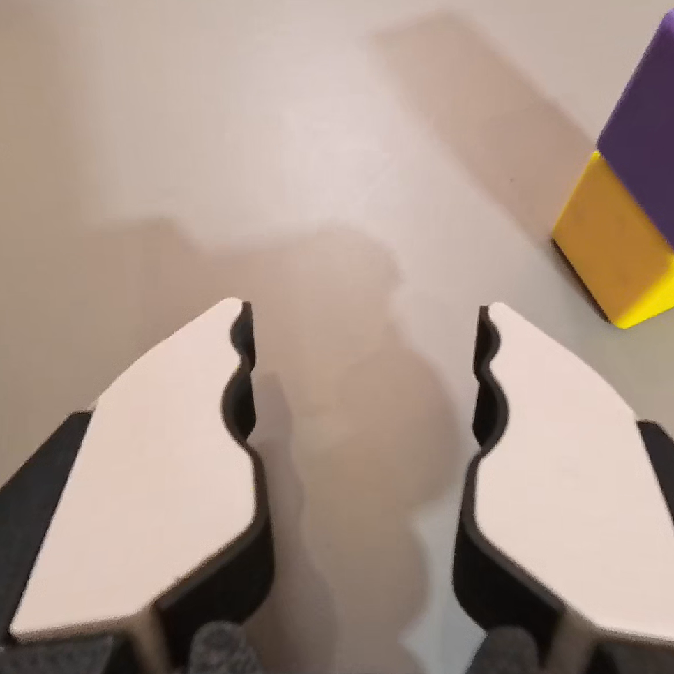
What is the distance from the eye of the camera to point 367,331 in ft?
0.585

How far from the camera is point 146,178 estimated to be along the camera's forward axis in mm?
205

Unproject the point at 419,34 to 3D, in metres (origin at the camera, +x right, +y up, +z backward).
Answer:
(0.035, 0.123, -0.227)

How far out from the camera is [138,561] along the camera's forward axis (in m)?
0.070

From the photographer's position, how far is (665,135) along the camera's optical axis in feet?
0.400

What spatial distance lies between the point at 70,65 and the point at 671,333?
24.2cm

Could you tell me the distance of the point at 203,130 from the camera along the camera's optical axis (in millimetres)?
212

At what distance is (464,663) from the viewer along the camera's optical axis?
5.57 inches

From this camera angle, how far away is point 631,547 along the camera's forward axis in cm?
7.0

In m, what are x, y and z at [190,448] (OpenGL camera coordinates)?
(-0.022, -0.017, -0.087)

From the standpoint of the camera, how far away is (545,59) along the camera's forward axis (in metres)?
0.219

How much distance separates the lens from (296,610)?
149 mm

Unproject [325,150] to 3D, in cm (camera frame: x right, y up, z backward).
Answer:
(-0.3, 6.9, -20.7)
